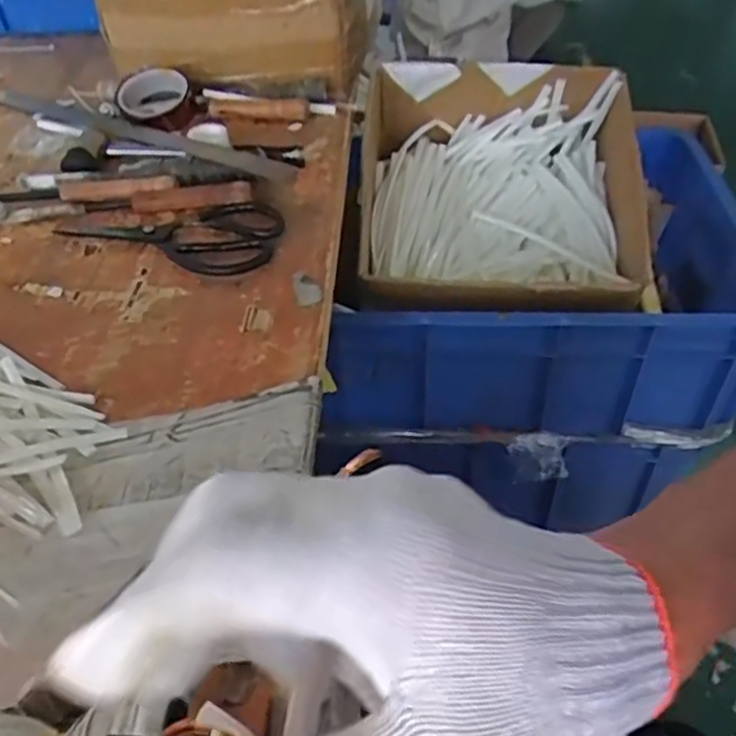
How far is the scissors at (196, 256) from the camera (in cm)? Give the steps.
Opposite edges: (60, 235), (271, 206)
Actual size across the line of sight ≈ 21.3 cm
Apparent size = √((271 − 60)² + (235 − 206)²) = 213 px
Focal length ≈ 700 px
Depth = focal length × actual size / apparent size = 700 × 21.3 / 213 = 70.0 cm
